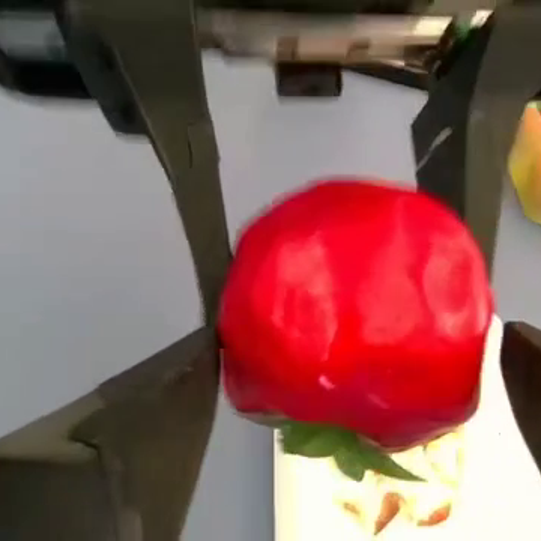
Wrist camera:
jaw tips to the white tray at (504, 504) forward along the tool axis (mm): 145
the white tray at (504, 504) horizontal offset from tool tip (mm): right by 116
